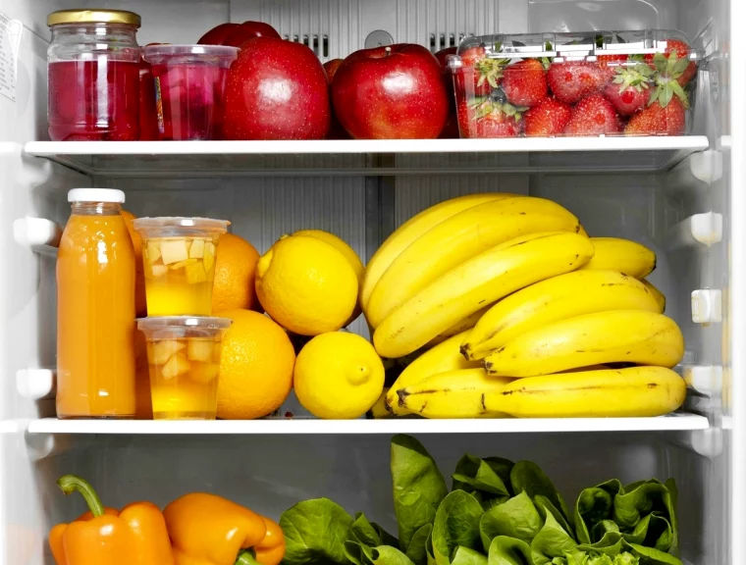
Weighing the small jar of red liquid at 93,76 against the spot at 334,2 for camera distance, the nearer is the small jar of red liquid at 93,76.
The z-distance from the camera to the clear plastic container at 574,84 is one hundred four centimetres.
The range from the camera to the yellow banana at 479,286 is one hundred six centimetres.
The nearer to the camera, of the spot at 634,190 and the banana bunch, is the banana bunch.
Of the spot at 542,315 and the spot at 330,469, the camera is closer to the spot at 542,315.
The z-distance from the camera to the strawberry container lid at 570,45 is one hundred four centimetres.
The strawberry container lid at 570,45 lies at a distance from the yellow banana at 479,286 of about nineteen centimetres.
